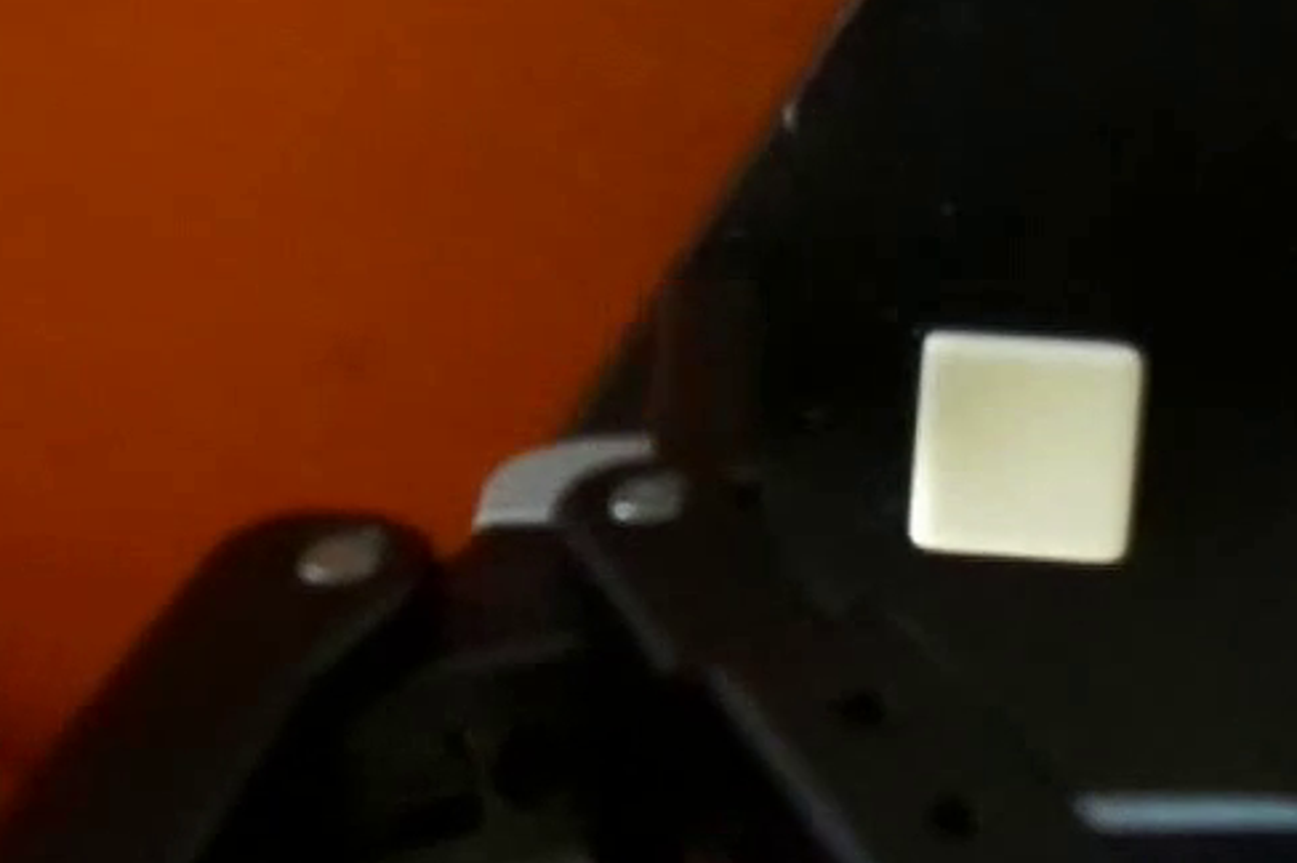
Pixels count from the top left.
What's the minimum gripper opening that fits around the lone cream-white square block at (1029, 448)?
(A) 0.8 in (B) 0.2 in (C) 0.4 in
A

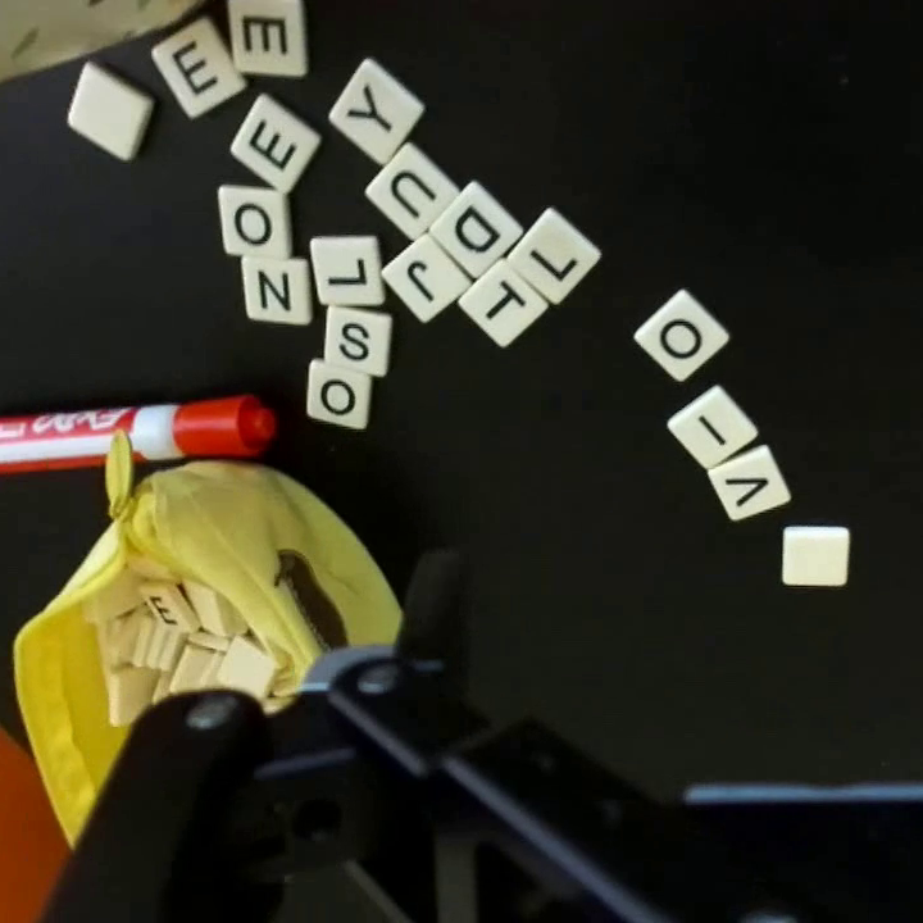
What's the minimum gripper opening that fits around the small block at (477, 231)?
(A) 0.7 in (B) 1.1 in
A

